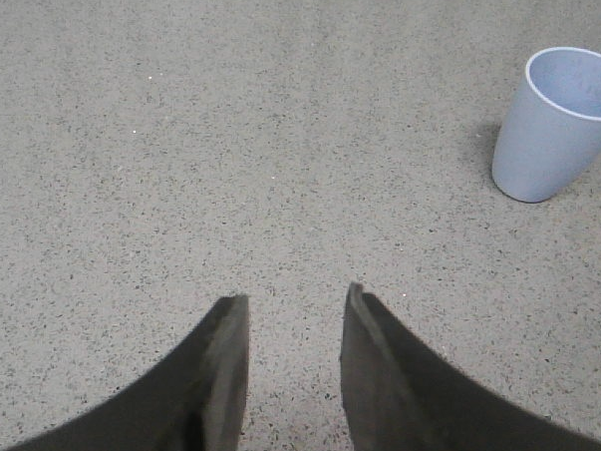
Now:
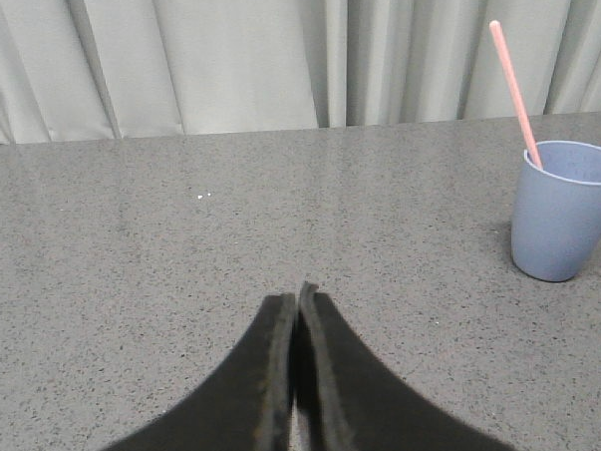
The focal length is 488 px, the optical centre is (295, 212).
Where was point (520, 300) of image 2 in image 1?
[490, 224]
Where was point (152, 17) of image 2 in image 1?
out of view
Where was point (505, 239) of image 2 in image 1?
[486, 146]
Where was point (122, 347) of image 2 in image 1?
[72, 276]
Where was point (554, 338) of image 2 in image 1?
[517, 269]
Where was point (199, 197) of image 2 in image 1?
[148, 79]
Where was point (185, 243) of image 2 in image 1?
[136, 144]
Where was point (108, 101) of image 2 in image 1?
out of view
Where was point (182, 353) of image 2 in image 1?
[137, 284]
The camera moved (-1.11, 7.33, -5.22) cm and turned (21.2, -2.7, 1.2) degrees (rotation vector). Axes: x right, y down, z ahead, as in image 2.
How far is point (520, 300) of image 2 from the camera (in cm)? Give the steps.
In image 1: (490, 224)
Lens distortion: small
Without the rotation = (490, 224) rotated by (-21.2, 2.7, -1.2) degrees = (537, 413)
Shift in y = 413 - 300 = 113 px
Pixels from centre = 413 - 212 = 201 px
Depth = (focal length * move down - pixels from centre * move ahead) / shift = (488 * 7.33 - 201 * (-5.22)) / 113 = (3577.04 - (-1049.22)) / 113 = 4626.26 / 113 = 40.9 cm
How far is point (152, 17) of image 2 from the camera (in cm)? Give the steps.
In image 1: out of view, so can't triangulate
Depth: about 61.8 cm
